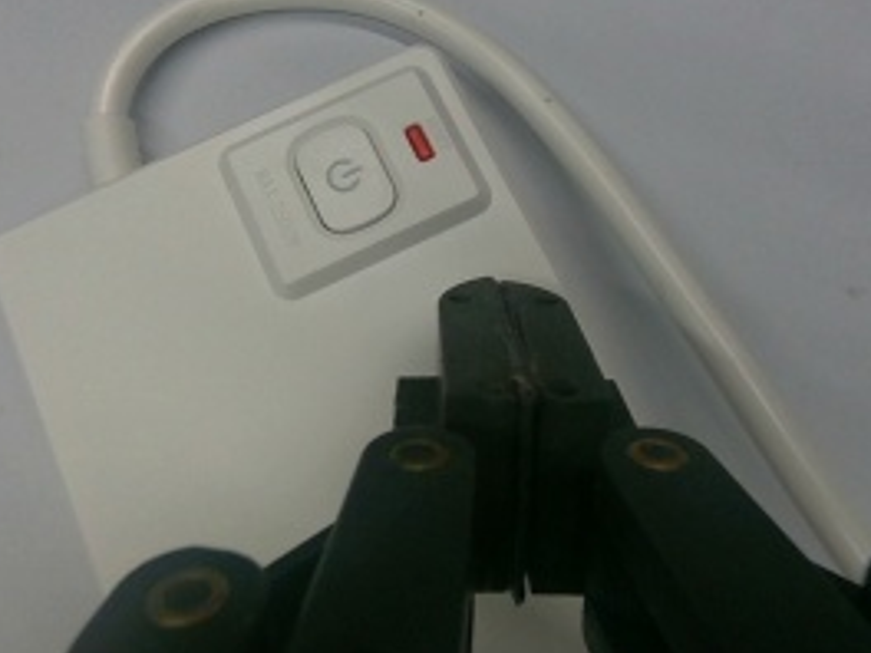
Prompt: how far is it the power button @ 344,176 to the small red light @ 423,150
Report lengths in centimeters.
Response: Roughly 1.4 cm

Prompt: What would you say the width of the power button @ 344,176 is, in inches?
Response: Roughly 0.5 in

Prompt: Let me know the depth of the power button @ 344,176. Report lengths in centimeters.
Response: Roughly 11.7 cm

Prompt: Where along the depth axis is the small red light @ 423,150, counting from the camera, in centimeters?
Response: Roughly 11.8 cm

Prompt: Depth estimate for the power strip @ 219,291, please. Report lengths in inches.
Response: Roughly 4.6 in

